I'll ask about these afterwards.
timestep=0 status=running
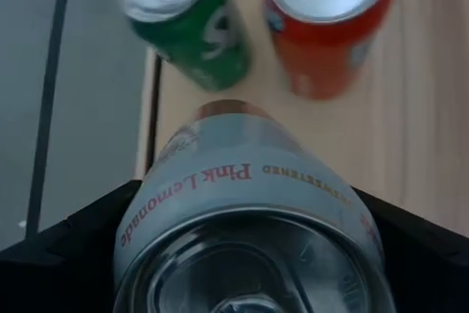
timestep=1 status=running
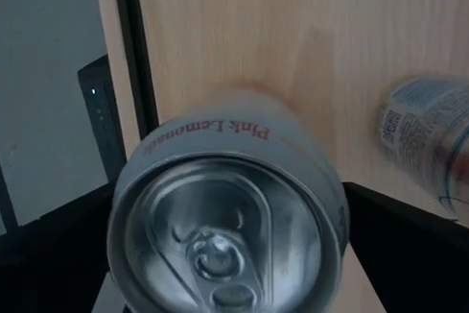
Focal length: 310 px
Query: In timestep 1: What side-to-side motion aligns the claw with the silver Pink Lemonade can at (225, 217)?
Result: 0.6 cm to the left
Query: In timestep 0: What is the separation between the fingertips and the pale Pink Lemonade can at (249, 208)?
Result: 5.4 cm
